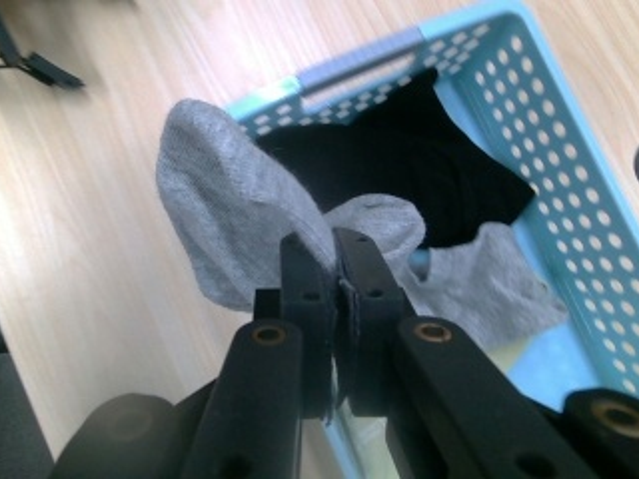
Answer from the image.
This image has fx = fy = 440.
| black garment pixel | (406, 166) |
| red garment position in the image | Red garment not found |
